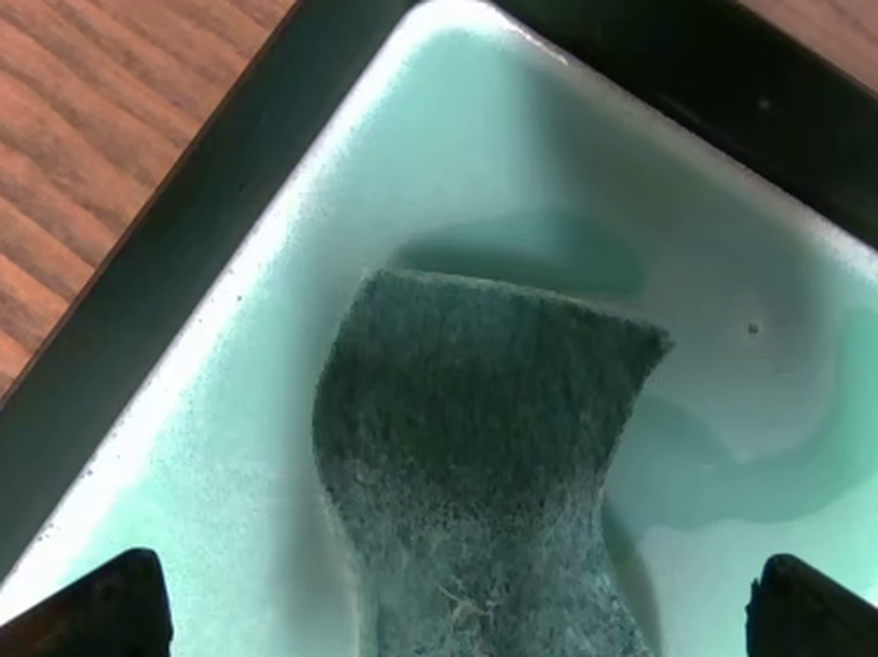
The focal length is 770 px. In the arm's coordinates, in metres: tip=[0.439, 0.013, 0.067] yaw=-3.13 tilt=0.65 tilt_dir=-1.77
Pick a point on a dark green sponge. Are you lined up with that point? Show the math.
Dark green sponge: at (491, 491)
Where the gripper would land if it went straight down: (421, 554)
Offset right in the picture ≈ 0.012 m
Offset up in the picture ≈ 0.011 m
Picture right, in the arm's axes = (cos(yaw), sin(yaw)) = (cos(-3.13), sin(-3.13)) = (-1.000, -0.012)
Picture up, in the arm's axes = (-sin(yaw), cos(yaw)) = (0.012, -1.000)
Move = offset right * picture right + offset up * picture up = 0.012 * (-1.000, -0.012) + 0.011 * (0.012, -1.000) = (-0.012, -0.011) m
New position = tip + move = (0.439, 0.013) + (-0.012, -0.011) = (0.427, 0.002) m
Length of the move = sqrt((-0.012)^2 + (-0.011)^2) = 0.016 m
Lined up (within 0.02 m)? 0.016 < 0.02, so yes
